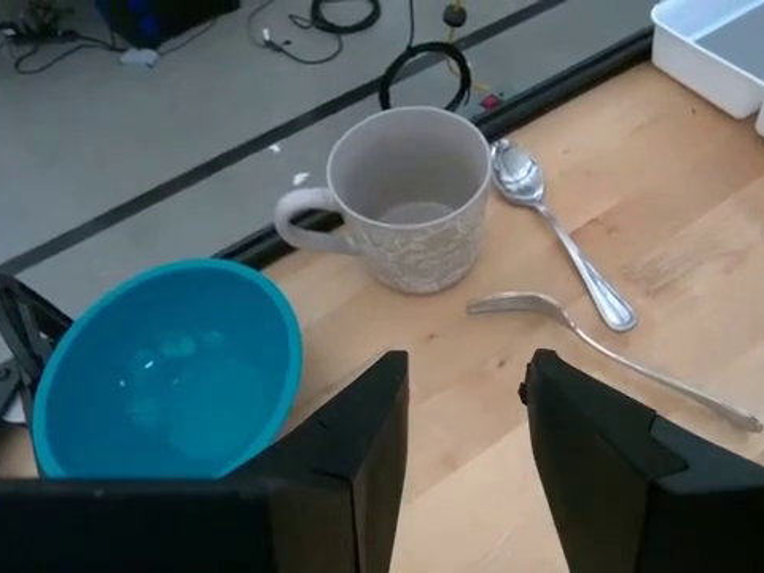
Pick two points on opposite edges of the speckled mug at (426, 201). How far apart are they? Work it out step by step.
Physical span ≈ 10.7 cm
Edge pixels: (328, 160), (482, 225)
Span in pixels = sqrt((482 - 328)^2 + (225 - 160)^2) = 167 px
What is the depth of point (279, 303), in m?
0.308
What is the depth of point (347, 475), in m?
0.059
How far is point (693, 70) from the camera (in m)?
0.436
